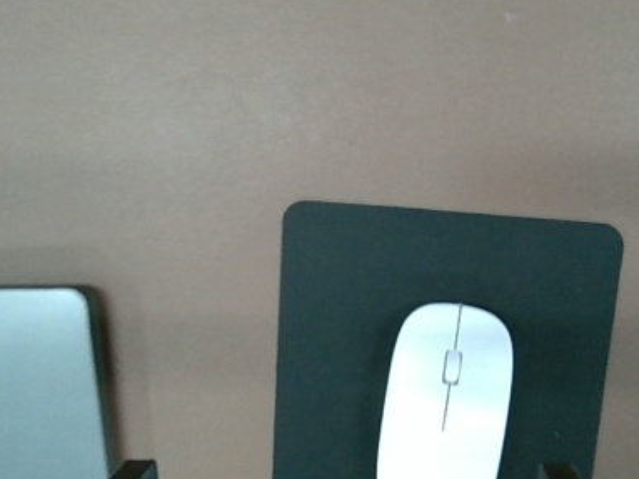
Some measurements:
> Distance of the surface at (424, 309) relative to the surface at (591, 199) in inches? A rough figure will do. Just the number.
4
> Is the surface at (424, 309) less than 30 in away from where the picture was taken? (yes/no)
Yes.
> Which object lies further away from the lens, the surface at (591, 199) or the surface at (252, 464)?
surface at (252, 464)
> need distance the surface at (264, 334) to the surface at (122, 199)
[inches] A rough figure will do. Just the number.
4
> What's the distance to the surface at (122, 199) from the camera position in inches? A rough figure will do. Just the number.
13
> Give the depth of the surface at (207, 227) relative to the camera. [inches] A rough figure will do. Just the number.
13
> From this vantage point, how far off is the surface at (264, 334) in inches? A rough figure will do. Just the number.
13
> Report the depth value at the surface at (65, 292). [inches] A rough figure will do. Just the number.
13
